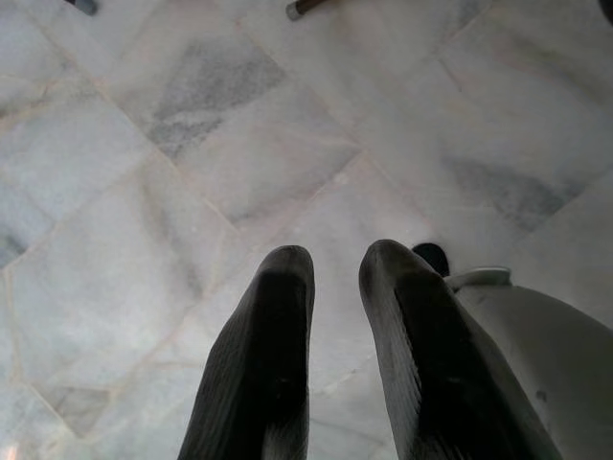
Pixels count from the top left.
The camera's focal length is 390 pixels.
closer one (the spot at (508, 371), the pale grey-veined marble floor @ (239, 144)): the spot at (508, 371)
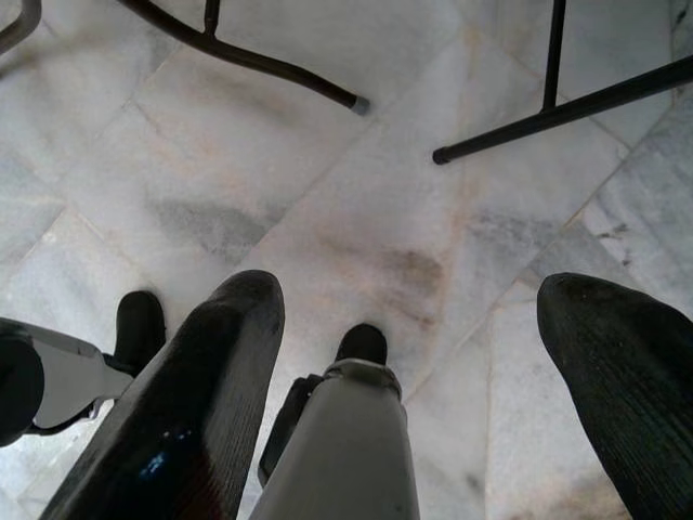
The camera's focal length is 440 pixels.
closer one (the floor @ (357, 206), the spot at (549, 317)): the spot at (549, 317)
